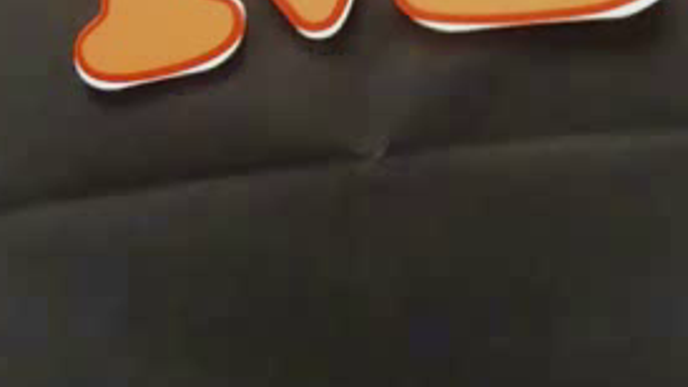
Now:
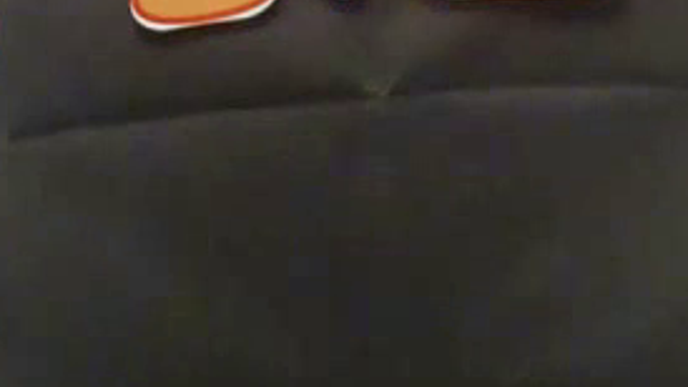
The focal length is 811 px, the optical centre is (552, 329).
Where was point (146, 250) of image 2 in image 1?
[127, 338]
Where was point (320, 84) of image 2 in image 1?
[302, 144]
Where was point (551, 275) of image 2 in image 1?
[594, 357]
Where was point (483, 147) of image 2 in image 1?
[503, 210]
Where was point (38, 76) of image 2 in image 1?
out of view
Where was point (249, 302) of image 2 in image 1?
out of view
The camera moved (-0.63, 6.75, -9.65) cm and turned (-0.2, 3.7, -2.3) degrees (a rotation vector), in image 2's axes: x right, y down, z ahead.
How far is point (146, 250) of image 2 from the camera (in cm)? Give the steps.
In image 1: (127, 338)
Lens distortion: too large to triangulate
Depth ≈ 60.0 cm
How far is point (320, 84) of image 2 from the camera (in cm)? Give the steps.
In image 1: (302, 144)
Lens distortion: too large to triangulate
Depth ≈ 55.2 cm
